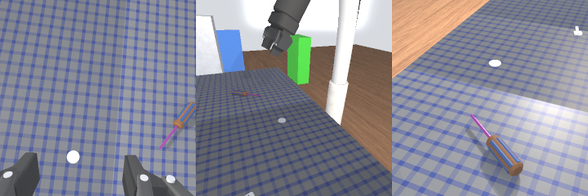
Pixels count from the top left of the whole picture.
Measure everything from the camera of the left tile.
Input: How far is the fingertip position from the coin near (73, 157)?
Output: I estimate 21.6 cm.
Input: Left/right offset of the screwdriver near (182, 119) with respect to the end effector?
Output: I'd say 18.9 cm to the right.
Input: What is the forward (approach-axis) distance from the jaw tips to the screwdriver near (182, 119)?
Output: Estimated 21.0 cm.
